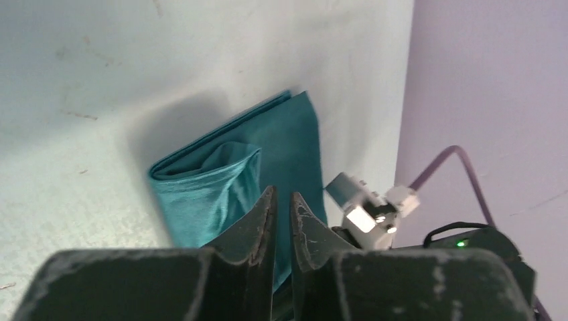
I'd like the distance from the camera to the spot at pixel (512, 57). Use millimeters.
Maybe 472 mm.

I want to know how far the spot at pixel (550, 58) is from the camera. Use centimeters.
Approximately 45 cm.

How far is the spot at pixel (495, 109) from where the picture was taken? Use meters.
Somewhere near 0.52 m.

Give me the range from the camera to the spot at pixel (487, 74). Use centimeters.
About 50 cm from the camera.

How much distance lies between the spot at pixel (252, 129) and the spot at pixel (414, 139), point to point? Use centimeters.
They're about 53 cm apart.

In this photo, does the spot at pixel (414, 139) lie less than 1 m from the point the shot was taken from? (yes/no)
yes

